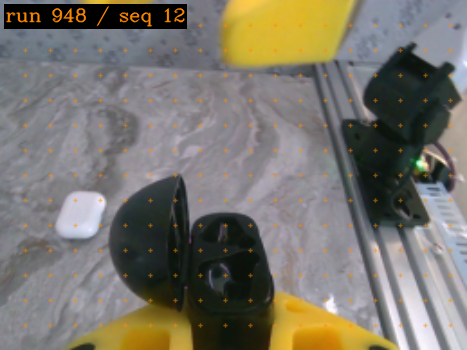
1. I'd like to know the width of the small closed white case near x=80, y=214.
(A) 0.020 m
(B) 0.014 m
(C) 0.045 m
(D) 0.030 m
(C)
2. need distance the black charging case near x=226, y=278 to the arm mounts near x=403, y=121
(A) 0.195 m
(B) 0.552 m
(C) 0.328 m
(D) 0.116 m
(C)
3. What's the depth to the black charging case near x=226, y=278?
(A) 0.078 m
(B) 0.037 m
(A)
